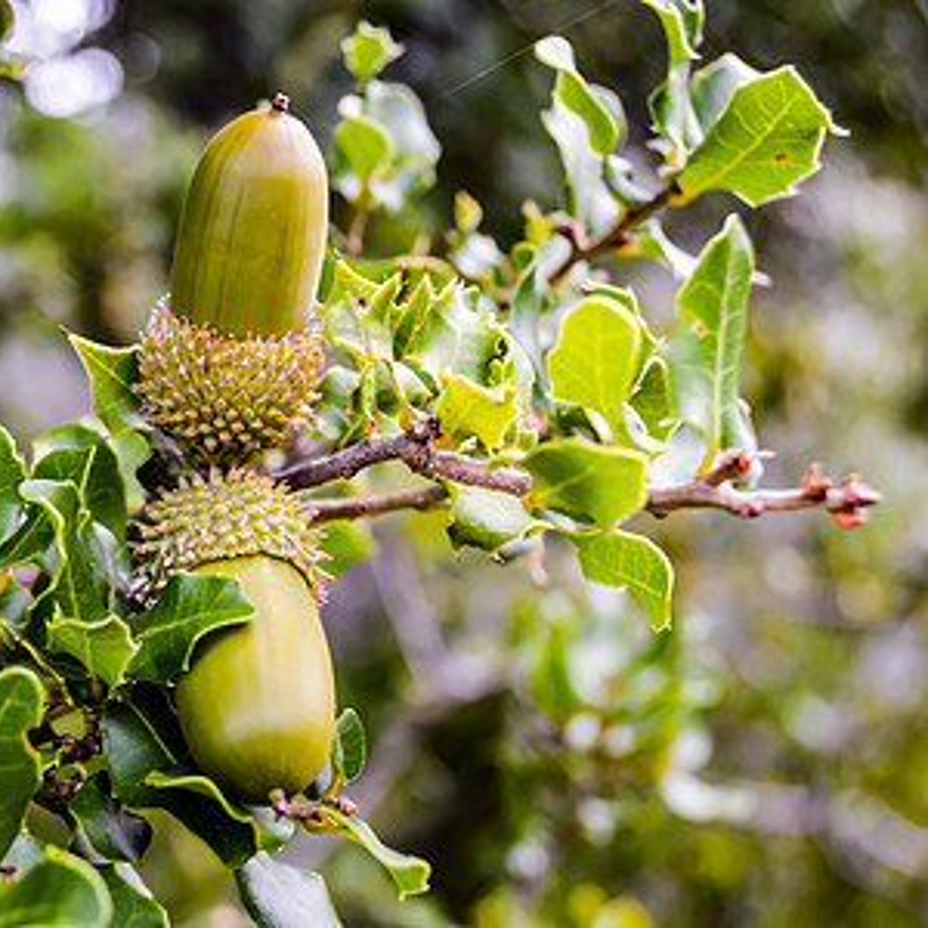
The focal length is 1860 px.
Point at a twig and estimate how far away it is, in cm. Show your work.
Location: (614, 230)
Opposite edges: (549, 276), (678, 187)
Span in the image = √((678 − 549)² + (276 − 187)²) = 157 px
True span ≈ 2.0 cm
Distance = focal length × true span / span in the image = 1860 × 2.0 / 157 = 23.7 cm
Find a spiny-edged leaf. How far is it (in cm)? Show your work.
Location: (713, 335)
Opposite edges: (709, 446), (731, 218)
Span in the image = √((731 − 709)² + (446 − 218)²) = 229 px
True span ≈ 2.3 cm
Distance = focal length × true span / span in the image = 1860 × 2.3 / 229 = 18.7 cm
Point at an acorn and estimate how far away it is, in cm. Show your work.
Location: (242, 295)
Opposite edges: (211, 462), (276, 97)
Span in the image = √((276 − 211)² + (462 − 97)²) = 371 px
True span ≈ 3.9 cm
Distance = focal length × true span / span in the image = 1860 × 3.9 / 371 = 19.6 cm
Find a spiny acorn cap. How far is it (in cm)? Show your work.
Location: (224, 527)
Opposite edges: (140, 533), (317, 530)
Span in the image = √((317 − 140)² + (533 − 530)²) = 177 px
True span ≈ 1.8 cm
Distance = focal length × true span / span in the image = 1860 × 1.8 / 177 = 18.9 cm
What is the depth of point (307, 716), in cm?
17.9
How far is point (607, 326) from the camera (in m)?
0.174
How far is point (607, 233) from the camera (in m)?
0.235
